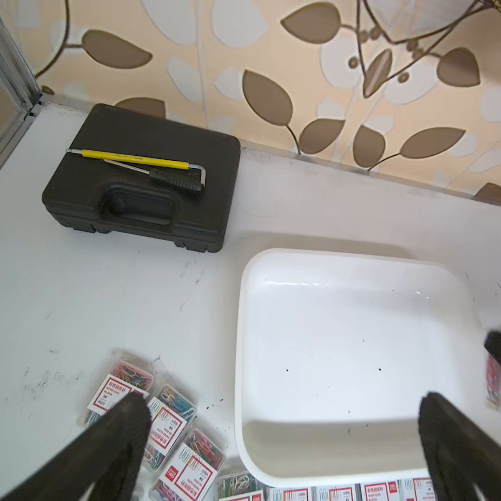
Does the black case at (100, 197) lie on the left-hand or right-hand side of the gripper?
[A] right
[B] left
[B] left
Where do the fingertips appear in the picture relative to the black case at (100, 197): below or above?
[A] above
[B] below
[B] below
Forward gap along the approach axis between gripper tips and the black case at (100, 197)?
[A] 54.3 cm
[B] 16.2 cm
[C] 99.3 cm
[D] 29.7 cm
[D] 29.7 cm
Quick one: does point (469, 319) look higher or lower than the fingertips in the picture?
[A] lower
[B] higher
[B] higher
